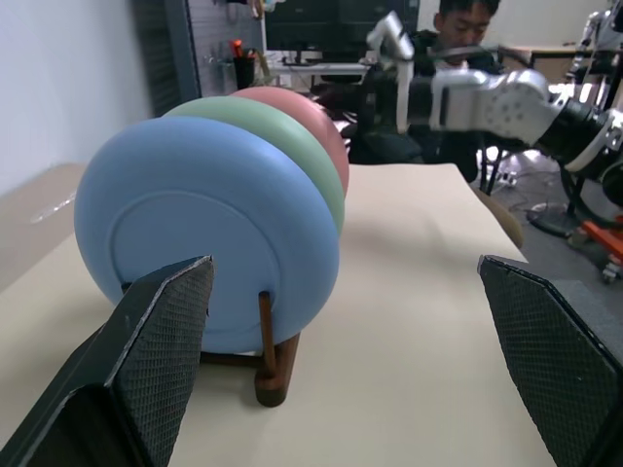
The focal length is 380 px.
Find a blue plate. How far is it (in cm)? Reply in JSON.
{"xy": [178, 189], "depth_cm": 22.4}
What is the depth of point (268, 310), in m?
0.261
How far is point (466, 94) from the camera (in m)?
0.385
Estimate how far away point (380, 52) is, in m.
0.403
